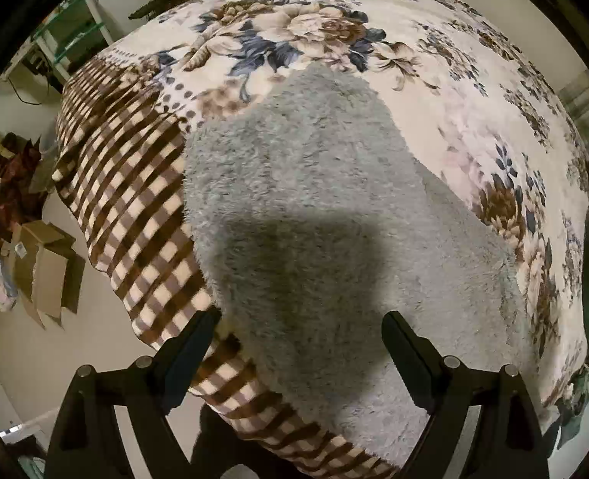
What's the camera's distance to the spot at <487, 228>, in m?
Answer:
0.224 metres
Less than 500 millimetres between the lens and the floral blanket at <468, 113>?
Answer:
Yes
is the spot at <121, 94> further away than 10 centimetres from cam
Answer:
Yes
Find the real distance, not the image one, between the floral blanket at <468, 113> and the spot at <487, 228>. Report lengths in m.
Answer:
0.222 metres
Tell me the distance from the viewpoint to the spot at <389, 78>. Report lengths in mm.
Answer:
270 millimetres
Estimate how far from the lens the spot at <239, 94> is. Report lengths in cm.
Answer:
24.1 centimetres
